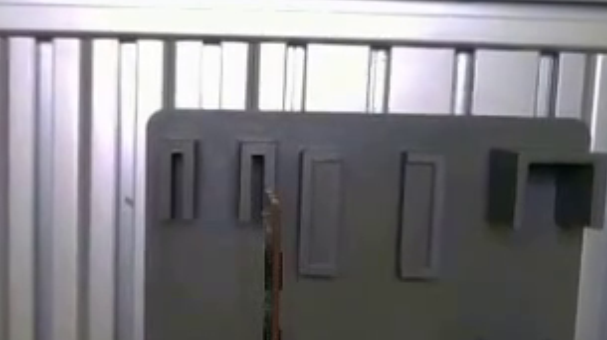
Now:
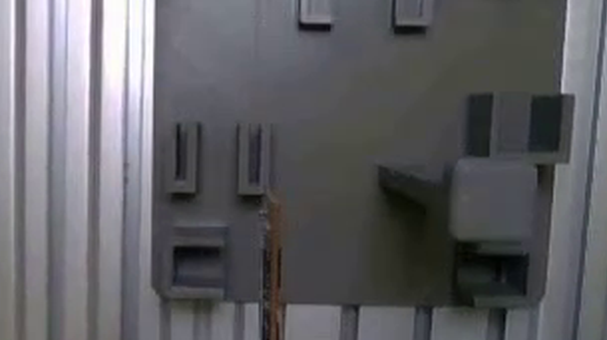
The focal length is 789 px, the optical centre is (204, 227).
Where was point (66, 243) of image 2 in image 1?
out of view
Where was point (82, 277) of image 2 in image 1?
out of view
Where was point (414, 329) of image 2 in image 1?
out of view
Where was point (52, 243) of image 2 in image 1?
out of view
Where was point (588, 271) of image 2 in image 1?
out of view
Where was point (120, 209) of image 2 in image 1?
out of view
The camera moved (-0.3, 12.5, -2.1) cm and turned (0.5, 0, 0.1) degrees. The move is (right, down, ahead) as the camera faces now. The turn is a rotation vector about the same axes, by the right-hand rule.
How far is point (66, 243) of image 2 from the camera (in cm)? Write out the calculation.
Same point in image 1: out of view, so can't triangulate
Estimated depth ~ 42.1 cm
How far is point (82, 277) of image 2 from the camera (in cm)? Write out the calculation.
Same point in image 1: out of view, so can't triangulate
Estimated depth ~ 42.2 cm
